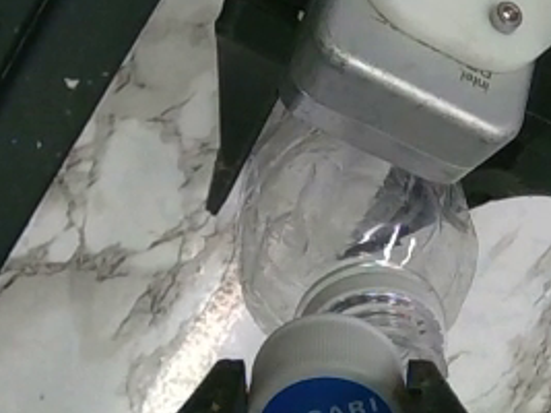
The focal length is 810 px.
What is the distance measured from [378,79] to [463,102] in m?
0.01

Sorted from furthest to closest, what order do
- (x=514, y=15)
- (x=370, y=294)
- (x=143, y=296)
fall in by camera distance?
(x=143, y=296) > (x=370, y=294) > (x=514, y=15)

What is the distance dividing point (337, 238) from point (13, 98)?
0.21m

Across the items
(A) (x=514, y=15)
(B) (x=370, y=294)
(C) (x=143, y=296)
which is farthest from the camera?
(C) (x=143, y=296)

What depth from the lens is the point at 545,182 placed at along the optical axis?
208 millimetres

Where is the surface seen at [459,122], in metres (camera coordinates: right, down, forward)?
(0.032, -0.014, 0.140)

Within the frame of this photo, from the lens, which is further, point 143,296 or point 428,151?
point 143,296

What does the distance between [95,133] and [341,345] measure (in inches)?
9.22

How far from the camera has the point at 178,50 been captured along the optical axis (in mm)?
341

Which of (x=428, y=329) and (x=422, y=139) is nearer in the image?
(x=422, y=139)

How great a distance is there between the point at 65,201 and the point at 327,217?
0.19m

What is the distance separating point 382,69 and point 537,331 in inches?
10.83

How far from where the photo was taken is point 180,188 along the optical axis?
353mm

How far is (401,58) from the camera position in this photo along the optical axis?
0.457 ft

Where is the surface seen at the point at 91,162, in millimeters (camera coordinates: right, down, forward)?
(-75, -18, 348)

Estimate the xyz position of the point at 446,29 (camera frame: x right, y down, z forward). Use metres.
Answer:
(0.030, -0.030, 0.140)

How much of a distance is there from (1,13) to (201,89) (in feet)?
0.27

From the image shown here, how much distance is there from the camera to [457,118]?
0.459 feet

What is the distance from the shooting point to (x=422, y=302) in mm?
170

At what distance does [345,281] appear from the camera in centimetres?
16.9

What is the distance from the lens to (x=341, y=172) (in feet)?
0.61

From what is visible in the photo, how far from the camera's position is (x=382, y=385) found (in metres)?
0.13
